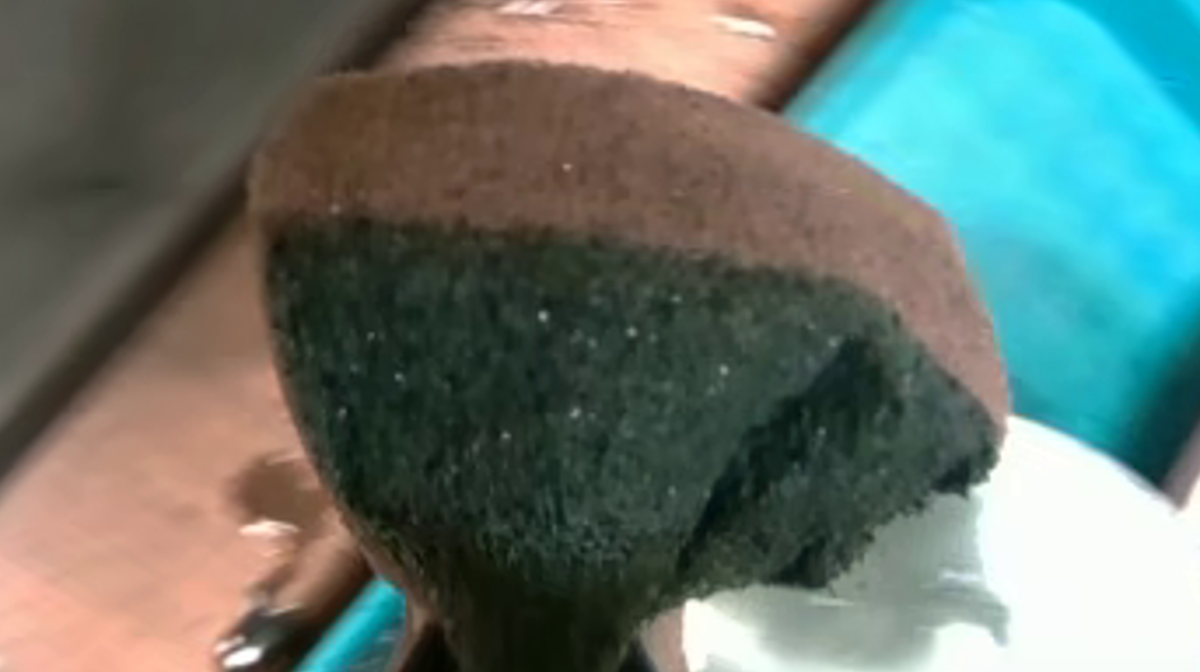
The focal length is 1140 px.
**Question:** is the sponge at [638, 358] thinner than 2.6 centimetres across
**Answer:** no

